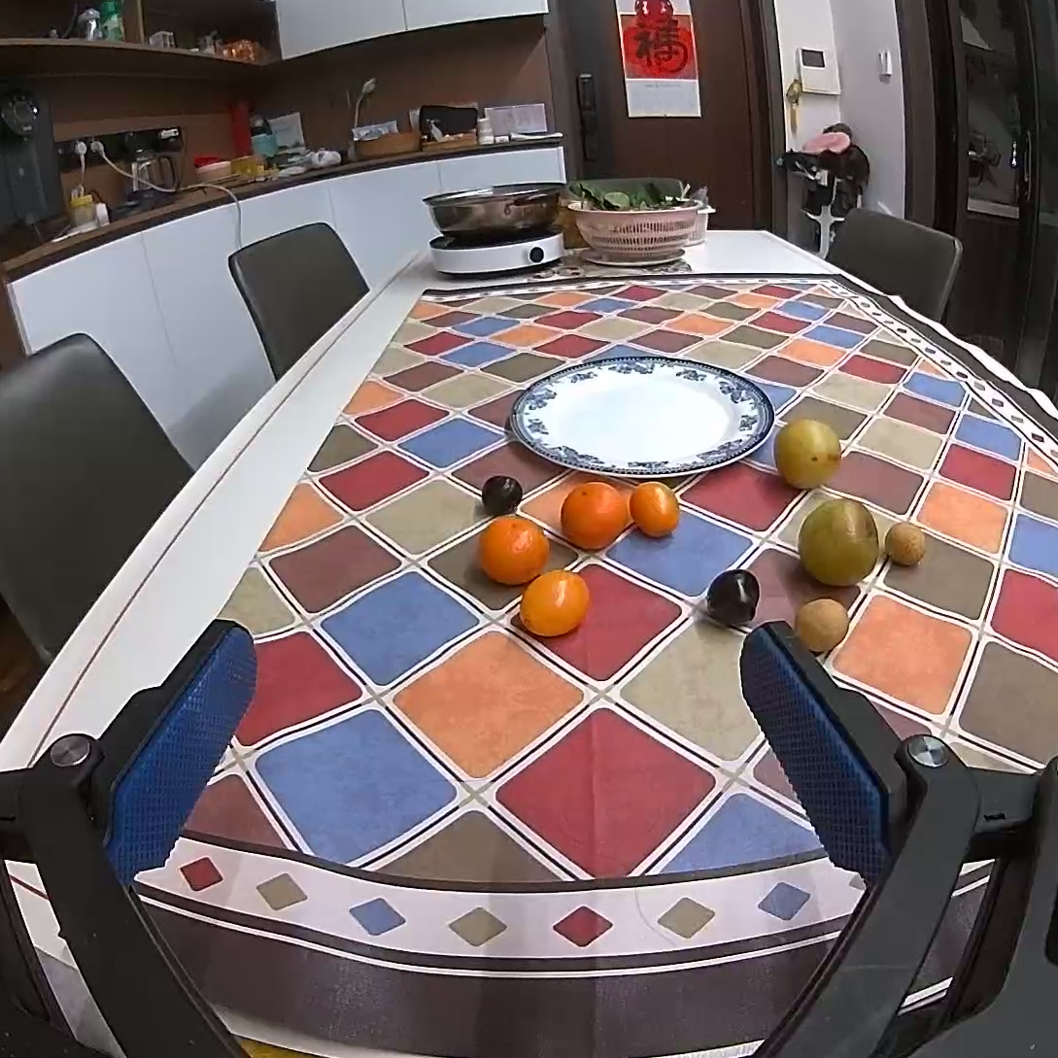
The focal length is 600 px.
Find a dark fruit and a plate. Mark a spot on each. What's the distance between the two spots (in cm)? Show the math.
Dark fruit: pixel (734, 593), depth ≈ 27.7 cm
Plate: pixel (615, 417), depth ≈ 49.8 cm
Offset in the image plane ≈ 10.4 cm
Depth offset = 49.8 - 27.7 = 22.1 cm
Straight-line distance = √(offset in the image plane² + depth offset²) = √(10.4² + 22.1²) = 24.4 cm
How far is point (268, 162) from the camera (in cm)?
210.5
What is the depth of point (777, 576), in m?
0.311
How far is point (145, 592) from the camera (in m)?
0.359
